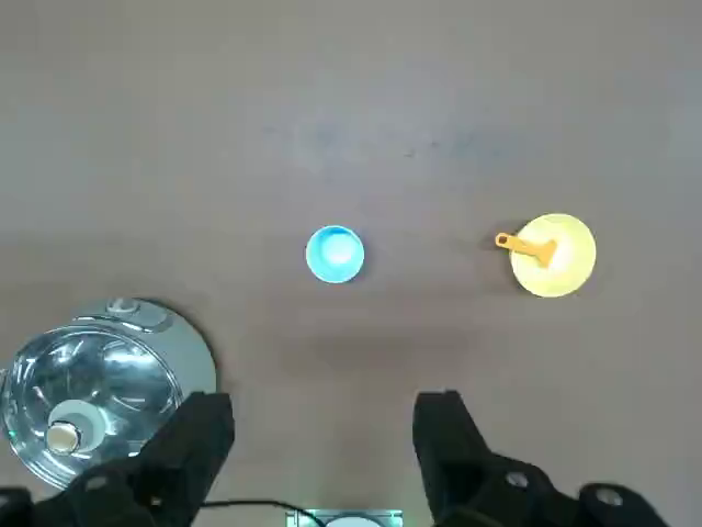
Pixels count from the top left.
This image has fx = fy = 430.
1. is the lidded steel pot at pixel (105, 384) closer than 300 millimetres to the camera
no
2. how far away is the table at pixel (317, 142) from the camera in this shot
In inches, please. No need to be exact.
24 inches
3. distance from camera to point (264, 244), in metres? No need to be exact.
0.64 metres
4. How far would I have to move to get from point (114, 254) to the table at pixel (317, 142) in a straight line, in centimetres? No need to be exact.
36 centimetres
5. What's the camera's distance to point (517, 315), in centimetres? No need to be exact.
65 centimetres
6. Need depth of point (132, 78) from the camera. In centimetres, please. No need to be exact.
61 centimetres
